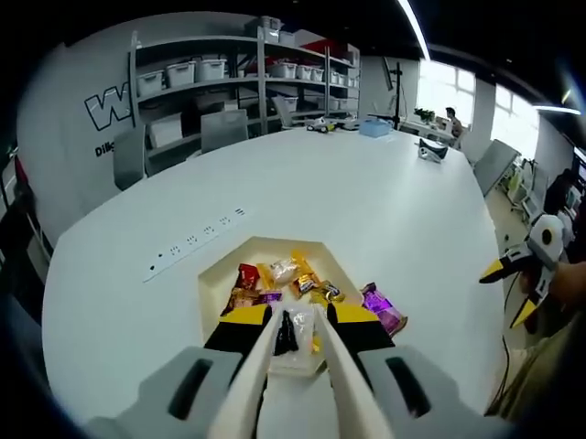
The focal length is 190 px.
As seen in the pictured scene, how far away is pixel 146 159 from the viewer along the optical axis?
1.325 metres

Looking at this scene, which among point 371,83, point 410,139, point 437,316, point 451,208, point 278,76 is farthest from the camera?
point 371,83

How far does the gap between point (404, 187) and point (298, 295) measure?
469mm

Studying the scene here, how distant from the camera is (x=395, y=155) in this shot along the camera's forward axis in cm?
78.7

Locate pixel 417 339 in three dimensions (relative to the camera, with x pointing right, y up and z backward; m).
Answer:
(0.159, -0.160, -0.182)

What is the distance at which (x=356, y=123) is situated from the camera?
1196mm

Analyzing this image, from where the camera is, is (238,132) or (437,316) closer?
(437,316)

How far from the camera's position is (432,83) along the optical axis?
121.82 inches

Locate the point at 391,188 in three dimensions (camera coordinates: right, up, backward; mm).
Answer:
(274, 88, -509)

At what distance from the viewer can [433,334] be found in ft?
0.595

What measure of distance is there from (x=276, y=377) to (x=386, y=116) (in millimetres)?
2044

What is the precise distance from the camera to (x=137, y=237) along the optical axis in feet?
1.149

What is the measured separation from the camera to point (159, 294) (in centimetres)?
23.9

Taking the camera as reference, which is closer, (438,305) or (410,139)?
(438,305)

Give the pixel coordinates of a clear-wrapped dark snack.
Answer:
(286, 331)

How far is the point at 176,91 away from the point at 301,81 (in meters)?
1.815

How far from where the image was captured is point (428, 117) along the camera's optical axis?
2.602 m

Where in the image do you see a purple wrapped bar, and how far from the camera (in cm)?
(381,308), 21.2 cm

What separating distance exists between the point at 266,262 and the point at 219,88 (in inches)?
103.68
